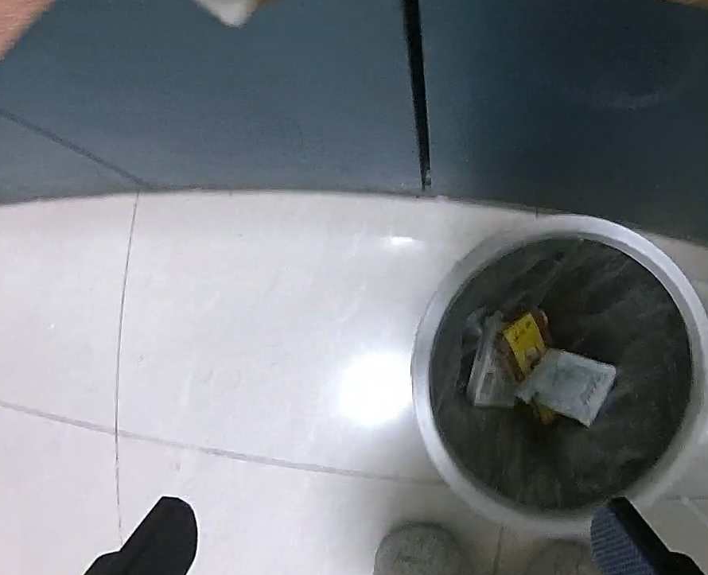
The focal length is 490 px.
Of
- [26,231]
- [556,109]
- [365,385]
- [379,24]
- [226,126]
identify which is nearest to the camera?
[379,24]

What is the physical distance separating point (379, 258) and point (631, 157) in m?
0.35

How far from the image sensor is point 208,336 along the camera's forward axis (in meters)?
0.66

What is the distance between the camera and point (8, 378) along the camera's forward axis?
710mm

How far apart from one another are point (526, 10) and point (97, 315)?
2.312 feet

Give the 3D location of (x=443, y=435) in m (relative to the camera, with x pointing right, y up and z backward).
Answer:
(0.068, -0.113, -0.358)

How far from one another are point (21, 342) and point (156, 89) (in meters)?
0.63

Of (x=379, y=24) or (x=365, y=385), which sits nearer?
(x=379, y=24)

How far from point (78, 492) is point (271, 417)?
0.39 metres

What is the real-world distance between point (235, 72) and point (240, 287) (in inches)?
15.53

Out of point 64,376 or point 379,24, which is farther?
point 64,376

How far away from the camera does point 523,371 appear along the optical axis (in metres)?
0.51

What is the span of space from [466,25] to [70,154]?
43.6cm

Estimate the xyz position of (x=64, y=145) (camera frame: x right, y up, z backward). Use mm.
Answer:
(-298, 155, -427)

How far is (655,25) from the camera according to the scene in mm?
173

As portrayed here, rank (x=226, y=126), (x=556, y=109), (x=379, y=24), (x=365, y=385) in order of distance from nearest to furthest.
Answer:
(x=379, y=24) → (x=556, y=109) → (x=226, y=126) → (x=365, y=385)

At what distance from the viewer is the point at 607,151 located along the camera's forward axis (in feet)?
1.10

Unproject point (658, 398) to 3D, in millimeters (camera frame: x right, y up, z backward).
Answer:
(279, -95, -379)

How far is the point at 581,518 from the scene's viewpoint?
12.69 inches

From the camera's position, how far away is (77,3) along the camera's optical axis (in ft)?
0.65

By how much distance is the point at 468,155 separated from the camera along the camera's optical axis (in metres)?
0.41

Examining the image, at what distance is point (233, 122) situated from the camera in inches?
15.07
